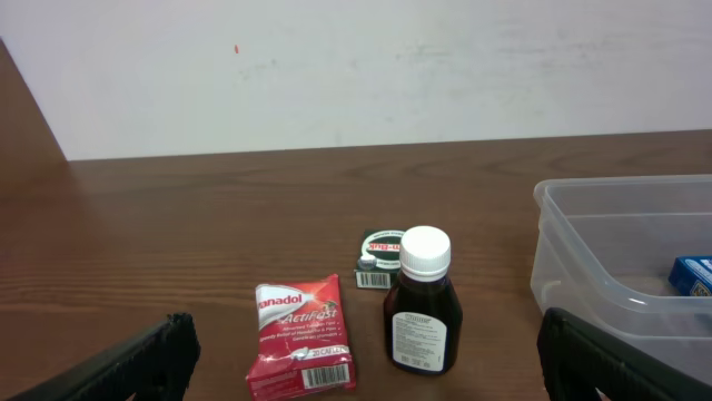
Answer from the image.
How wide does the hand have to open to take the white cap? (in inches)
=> Probably around 1.1 inches.
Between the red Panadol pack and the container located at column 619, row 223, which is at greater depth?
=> The container, I'd say.
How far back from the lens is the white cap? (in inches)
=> That's 8.4 inches.
